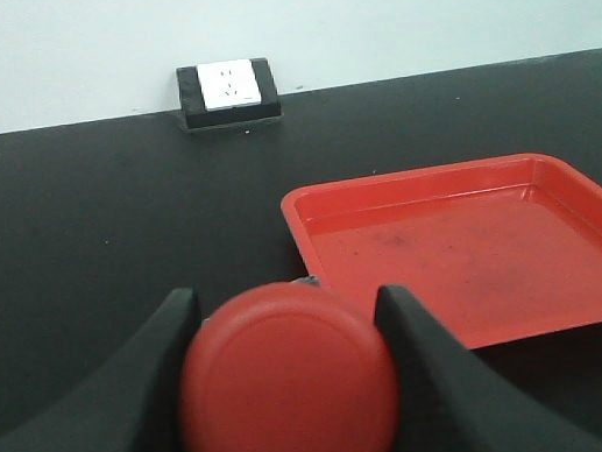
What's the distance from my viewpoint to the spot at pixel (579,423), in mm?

414 millimetres

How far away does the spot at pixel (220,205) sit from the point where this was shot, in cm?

66.4 centimetres

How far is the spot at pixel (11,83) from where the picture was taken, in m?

0.827 metres

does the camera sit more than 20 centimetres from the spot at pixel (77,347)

yes

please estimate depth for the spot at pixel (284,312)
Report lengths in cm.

10.1 centimetres

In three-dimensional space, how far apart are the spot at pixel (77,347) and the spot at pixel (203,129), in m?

0.437 metres

